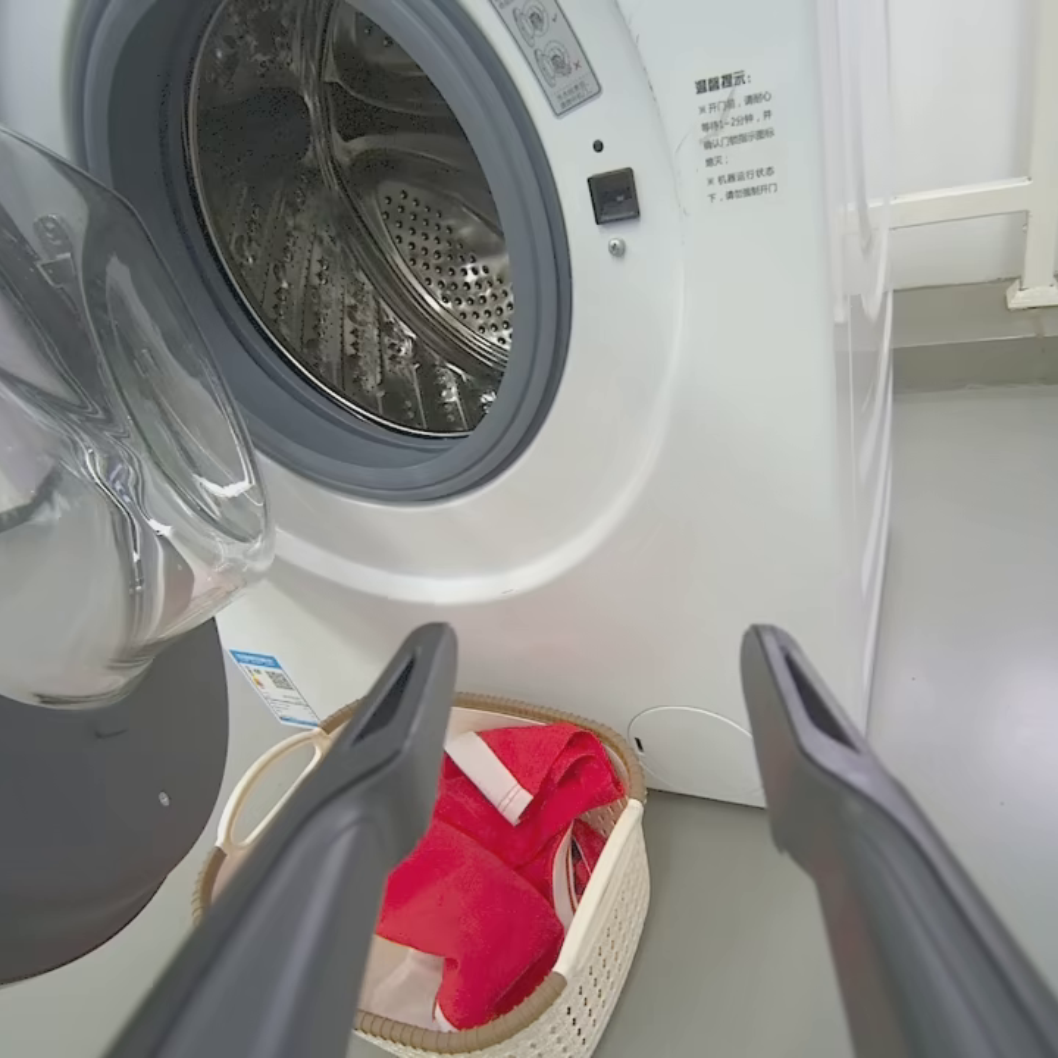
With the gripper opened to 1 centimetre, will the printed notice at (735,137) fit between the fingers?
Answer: no
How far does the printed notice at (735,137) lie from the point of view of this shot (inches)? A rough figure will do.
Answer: about 11 inches
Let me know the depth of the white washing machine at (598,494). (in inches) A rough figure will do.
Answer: about 17 inches
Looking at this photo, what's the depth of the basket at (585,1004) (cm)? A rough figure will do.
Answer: about 39 centimetres
